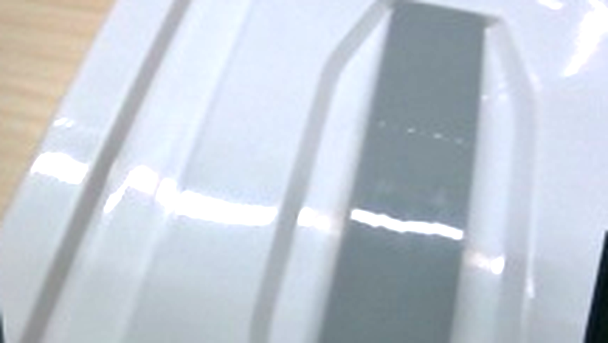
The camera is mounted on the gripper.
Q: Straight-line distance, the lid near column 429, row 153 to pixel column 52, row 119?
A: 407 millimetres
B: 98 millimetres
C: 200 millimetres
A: B: 98 millimetres
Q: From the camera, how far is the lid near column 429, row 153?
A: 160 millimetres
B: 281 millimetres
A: A: 160 millimetres
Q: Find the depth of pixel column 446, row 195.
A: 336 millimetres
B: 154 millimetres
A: B: 154 millimetres
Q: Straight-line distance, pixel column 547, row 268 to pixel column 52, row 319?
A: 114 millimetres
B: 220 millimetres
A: A: 114 millimetres
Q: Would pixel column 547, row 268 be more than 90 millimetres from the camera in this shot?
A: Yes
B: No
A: A: Yes
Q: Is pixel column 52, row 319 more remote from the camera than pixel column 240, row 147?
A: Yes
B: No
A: B: No
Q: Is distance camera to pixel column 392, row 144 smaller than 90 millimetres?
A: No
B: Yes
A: A: No
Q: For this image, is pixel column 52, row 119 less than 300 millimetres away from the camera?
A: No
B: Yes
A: B: Yes
